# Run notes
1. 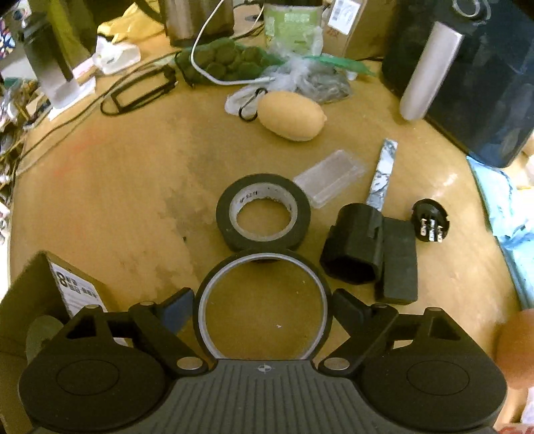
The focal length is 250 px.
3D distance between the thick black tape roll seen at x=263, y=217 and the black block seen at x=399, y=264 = 11.4 cm
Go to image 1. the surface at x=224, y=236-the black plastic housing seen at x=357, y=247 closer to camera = The black plastic housing seen at x=357, y=247
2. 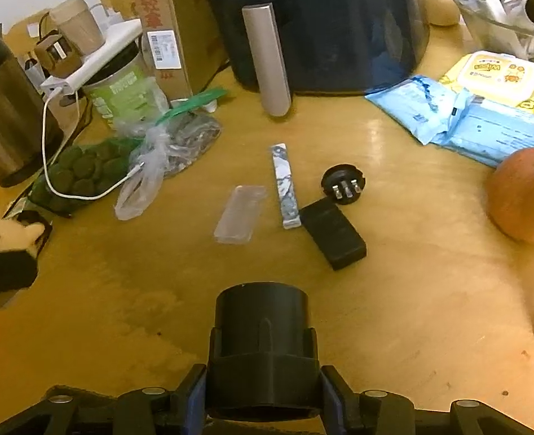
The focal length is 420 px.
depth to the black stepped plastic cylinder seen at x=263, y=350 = 11.6 cm
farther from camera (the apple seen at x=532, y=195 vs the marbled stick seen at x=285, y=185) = The marbled stick
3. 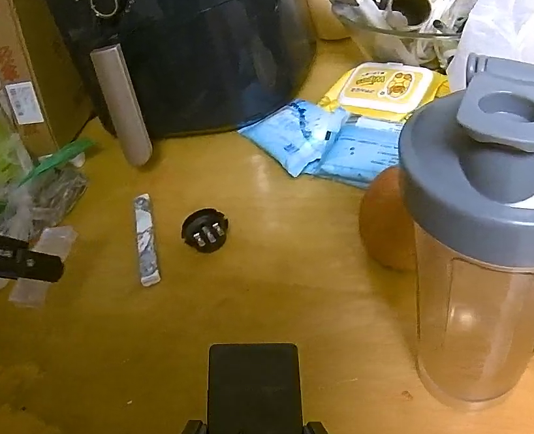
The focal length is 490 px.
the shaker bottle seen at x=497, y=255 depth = 16.0 cm
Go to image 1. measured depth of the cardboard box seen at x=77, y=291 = 11.9 cm
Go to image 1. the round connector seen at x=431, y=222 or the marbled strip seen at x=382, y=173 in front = The round connector
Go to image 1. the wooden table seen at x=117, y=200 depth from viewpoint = 21.9 cm
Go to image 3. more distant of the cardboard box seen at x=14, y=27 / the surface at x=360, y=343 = The cardboard box seen at x=14, y=27
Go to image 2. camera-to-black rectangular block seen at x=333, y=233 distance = 34.6 cm
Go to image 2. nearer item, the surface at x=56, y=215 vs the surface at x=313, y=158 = The surface at x=313, y=158
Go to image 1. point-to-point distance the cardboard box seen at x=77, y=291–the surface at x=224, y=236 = 11.1 cm
